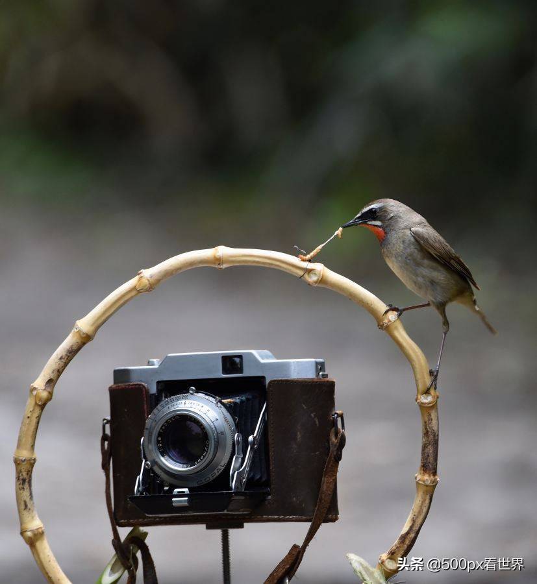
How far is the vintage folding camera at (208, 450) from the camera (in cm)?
736.0
